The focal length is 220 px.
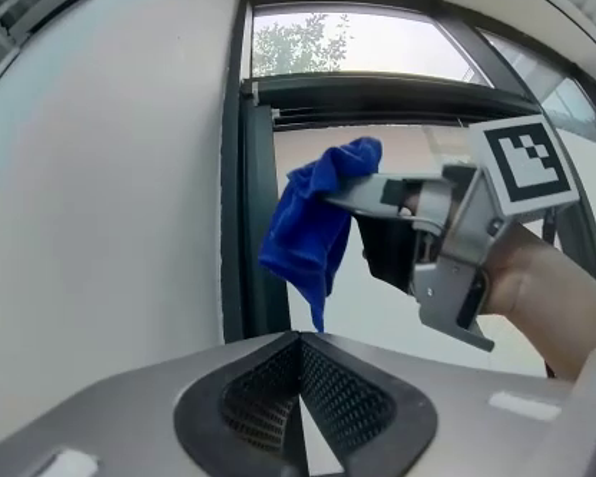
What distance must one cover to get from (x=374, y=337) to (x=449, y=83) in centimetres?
58.8

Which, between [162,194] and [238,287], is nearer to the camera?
[162,194]

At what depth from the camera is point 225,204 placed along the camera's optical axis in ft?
1.053

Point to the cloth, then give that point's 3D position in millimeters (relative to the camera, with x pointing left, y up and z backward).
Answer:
(318, 228), at (-16, 8, -170)

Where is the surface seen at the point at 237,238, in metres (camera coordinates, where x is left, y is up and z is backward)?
(0.089, 0.000, -0.308)

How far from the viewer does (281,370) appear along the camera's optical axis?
9.0 centimetres

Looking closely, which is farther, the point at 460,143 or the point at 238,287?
the point at 460,143

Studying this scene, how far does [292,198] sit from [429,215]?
101mm

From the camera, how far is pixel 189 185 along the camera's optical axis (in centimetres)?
24.5

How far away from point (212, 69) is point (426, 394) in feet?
1.641

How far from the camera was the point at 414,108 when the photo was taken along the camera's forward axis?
398mm

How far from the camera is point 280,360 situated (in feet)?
0.293

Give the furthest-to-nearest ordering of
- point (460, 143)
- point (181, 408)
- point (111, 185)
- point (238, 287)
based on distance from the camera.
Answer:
point (460, 143)
point (238, 287)
point (111, 185)
point (181, 408)

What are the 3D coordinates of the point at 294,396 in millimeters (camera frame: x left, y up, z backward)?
(2, -84, -101)

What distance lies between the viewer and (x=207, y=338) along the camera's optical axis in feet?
0.789

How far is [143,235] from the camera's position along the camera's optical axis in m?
0.159

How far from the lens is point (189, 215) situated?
0.240 metres

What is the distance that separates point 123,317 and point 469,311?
0.241 m
